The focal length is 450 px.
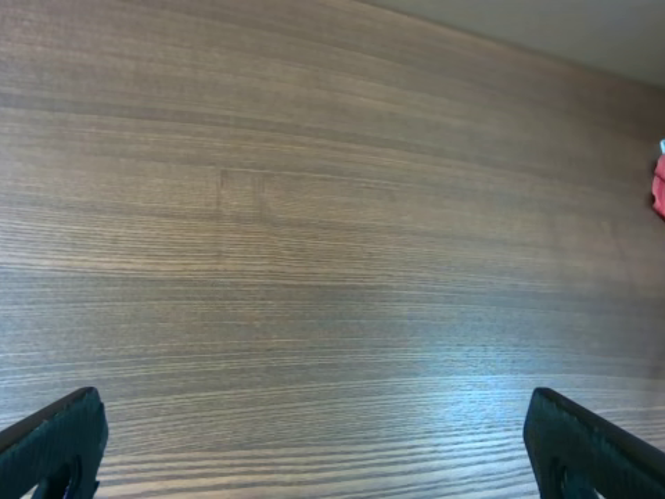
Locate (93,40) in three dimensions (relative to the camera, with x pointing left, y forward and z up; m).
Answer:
(0.212, 0.389, 0.185)

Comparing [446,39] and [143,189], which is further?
[446,39]

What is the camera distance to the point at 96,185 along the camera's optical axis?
0.334 metres

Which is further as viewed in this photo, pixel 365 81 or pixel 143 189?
pixel 365 81

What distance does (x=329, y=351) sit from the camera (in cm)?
35.0

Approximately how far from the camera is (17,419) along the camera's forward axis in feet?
0.838

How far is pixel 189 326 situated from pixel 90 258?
8.4 centimetres

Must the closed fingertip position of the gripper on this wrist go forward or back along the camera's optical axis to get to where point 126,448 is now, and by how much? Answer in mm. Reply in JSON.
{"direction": "forward", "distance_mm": 176}

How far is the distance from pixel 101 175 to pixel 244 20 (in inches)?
9.57

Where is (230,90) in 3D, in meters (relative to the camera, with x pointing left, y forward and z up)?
(0.097, 0.423, 0.150)

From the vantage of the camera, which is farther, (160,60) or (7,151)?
(160,60)

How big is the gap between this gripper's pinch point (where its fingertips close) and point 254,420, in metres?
0.233

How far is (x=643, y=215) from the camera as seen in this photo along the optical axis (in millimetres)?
600

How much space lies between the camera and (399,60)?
542 millimetres

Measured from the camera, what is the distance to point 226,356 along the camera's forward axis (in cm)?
31.8

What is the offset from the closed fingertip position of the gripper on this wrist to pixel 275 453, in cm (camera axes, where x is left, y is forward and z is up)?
(3.5, 20.7, -10.5)

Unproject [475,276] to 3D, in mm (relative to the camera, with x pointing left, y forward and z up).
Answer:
(-138, 440, -26)

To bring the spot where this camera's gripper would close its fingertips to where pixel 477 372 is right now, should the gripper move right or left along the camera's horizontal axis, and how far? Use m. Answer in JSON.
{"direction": "right", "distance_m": 0.129}

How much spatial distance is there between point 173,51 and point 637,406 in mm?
567

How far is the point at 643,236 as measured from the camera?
0.579 m

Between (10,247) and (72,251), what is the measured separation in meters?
0.038

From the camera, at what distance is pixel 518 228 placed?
0.494m

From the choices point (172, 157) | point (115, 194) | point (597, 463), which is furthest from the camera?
point (172, 157)

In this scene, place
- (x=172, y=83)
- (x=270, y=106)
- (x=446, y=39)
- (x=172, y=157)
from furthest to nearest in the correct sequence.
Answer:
(x=446, y=39), (x=270, y=106), (x=172, y=83), (x=172, y=157)

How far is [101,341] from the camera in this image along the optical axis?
291 millimetres

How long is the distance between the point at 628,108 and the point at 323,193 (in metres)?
0.580

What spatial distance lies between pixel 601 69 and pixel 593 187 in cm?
27.7
